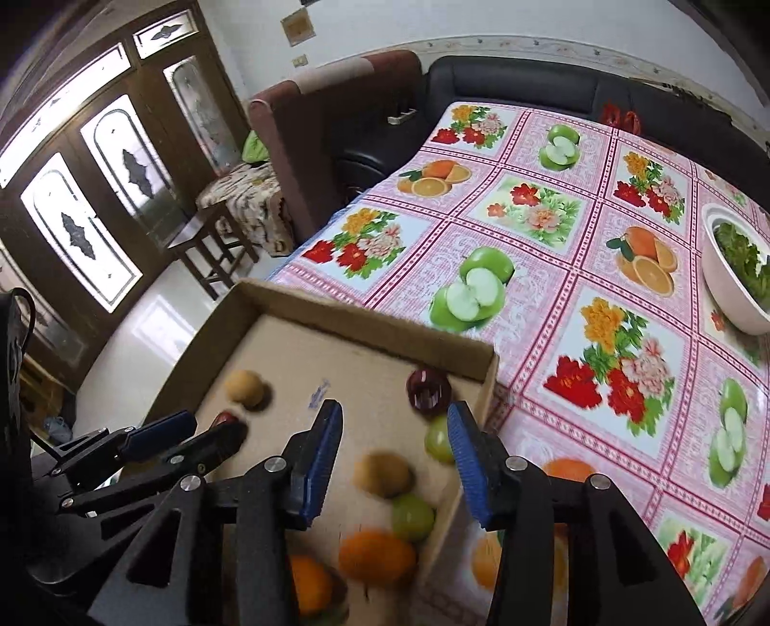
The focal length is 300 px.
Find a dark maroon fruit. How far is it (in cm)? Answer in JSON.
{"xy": [429, 390], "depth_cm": 16.0}
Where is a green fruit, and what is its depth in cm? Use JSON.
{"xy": [412, 515], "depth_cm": 12.3}
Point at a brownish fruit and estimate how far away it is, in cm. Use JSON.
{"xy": [383, 475], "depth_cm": 13.4}
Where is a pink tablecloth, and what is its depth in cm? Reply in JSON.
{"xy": [568, 289], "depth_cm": 19.5}
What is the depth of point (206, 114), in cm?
182.0
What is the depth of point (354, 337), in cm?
19.8
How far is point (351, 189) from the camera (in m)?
1.210
